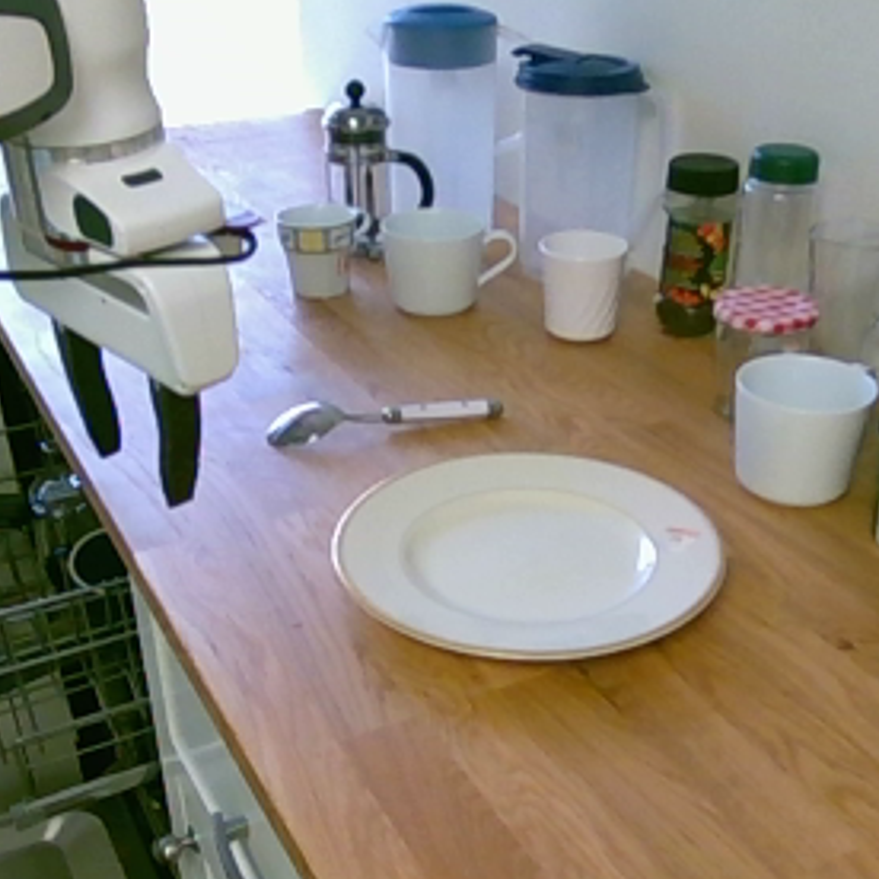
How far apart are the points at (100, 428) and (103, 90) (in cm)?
23.8
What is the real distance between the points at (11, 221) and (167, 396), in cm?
15.7
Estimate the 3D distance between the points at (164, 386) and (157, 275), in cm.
8.0
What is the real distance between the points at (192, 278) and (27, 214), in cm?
10.1
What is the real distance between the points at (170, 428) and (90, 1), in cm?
22.9
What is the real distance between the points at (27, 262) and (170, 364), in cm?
15.8
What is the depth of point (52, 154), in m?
0.63
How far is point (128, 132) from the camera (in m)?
0.64
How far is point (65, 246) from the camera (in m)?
0.68
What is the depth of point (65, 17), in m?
0.59
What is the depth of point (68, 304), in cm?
73.0
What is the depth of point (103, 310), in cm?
70.0
